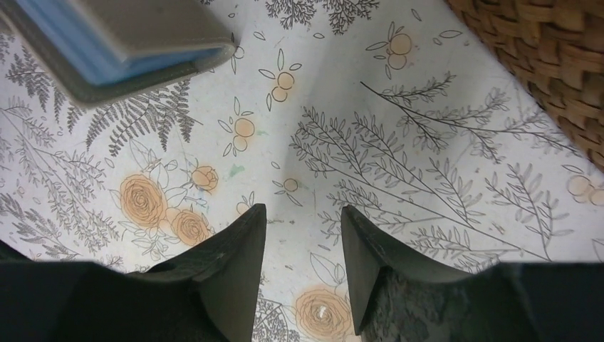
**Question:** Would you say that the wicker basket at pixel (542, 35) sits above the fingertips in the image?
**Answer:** yes

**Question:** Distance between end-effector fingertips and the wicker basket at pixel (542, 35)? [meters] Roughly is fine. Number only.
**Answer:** 0.11

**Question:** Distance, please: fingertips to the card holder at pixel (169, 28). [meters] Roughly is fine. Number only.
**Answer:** 0.10

